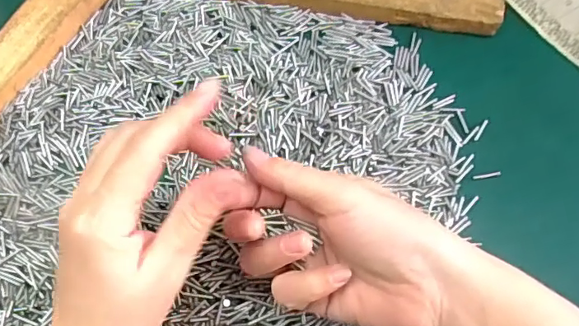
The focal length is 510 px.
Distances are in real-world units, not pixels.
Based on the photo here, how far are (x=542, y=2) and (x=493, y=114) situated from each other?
106 mm

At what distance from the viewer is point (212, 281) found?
0.295 meters

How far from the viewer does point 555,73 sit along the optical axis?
1.294 feet

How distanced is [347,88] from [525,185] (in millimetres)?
129

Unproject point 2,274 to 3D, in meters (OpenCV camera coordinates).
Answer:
(-0.175, 0.068, 0.290)

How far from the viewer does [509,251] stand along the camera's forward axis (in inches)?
13.23

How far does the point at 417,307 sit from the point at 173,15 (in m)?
0.278

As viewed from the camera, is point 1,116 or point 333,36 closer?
point 1,116

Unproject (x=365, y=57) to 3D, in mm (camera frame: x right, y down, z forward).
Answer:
(53, -76, 387)

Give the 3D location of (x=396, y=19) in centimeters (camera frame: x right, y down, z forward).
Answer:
(7.7, -10.6, 40.0)

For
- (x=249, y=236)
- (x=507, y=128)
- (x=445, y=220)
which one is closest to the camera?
(x=249, y=236)

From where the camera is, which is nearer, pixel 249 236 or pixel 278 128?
pixel 249 236

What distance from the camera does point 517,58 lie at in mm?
400

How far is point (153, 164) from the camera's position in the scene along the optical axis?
0.681 feet

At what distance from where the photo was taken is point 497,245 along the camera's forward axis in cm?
33.7

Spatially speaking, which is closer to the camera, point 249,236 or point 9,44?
point 249,236

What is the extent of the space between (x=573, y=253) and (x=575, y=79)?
126mm

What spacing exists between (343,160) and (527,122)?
0.432ft

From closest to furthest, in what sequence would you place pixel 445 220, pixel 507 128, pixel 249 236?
pixel 249 236
pixel 445 220
pixel 507 128

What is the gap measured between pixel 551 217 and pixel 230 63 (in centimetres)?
23.5

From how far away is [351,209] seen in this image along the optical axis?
0.795ft

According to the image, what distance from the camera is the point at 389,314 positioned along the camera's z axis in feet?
0.834

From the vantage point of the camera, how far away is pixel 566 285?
33.6 cm
